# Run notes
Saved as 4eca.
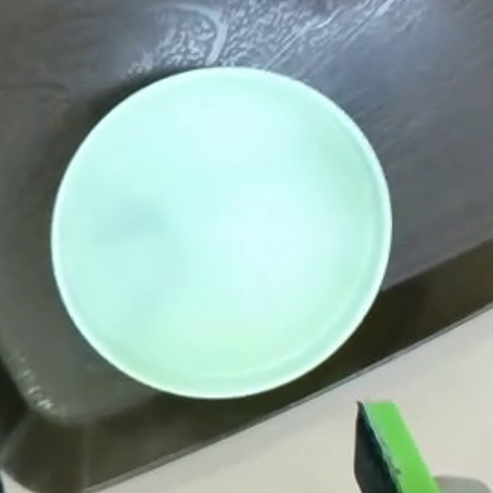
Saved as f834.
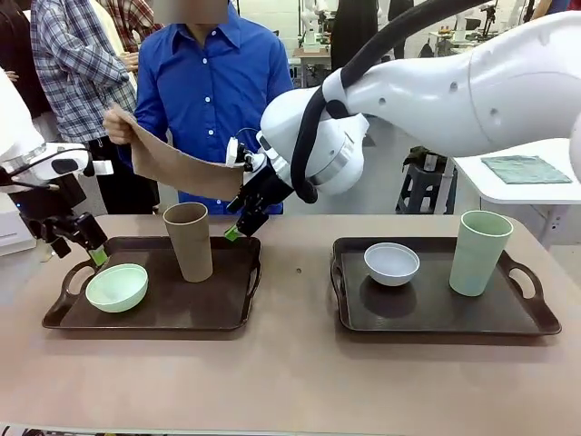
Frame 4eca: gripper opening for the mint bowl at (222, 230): 4.5 in
